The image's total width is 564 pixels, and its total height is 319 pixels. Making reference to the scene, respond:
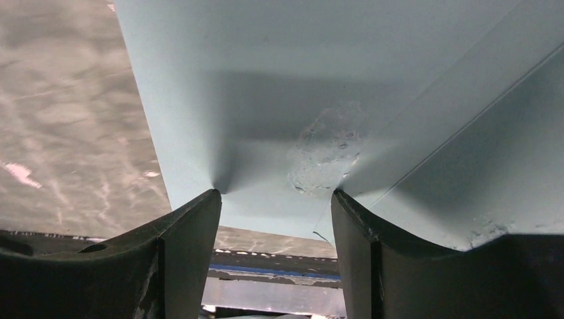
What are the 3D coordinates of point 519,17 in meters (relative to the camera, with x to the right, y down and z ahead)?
(0.055, -0.033, 0.068)

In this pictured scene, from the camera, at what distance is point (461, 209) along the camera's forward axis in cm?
14.1

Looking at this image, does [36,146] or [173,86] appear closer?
[173,86]

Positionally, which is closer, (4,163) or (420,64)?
(420,64)

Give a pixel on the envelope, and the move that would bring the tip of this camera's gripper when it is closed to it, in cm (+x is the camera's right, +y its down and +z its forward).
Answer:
(299, 80), offset (1.0, -4.3, -6.0)

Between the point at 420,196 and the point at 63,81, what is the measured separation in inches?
5.96

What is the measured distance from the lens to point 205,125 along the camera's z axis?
0.111 metres

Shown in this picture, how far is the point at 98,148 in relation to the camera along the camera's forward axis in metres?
0.129

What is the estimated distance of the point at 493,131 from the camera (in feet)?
0.327

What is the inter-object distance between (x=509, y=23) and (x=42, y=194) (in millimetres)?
251

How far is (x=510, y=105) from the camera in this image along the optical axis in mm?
90

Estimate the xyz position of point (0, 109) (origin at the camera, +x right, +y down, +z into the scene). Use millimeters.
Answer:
(-112, -19, 112)

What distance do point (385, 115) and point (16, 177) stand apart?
8.12 inches

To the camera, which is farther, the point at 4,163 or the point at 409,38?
the point at 4,163

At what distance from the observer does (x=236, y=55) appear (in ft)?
0.272

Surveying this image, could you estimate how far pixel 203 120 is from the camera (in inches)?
4.27

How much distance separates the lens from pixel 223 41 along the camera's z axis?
79 millimetres

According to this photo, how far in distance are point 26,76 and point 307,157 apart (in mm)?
103
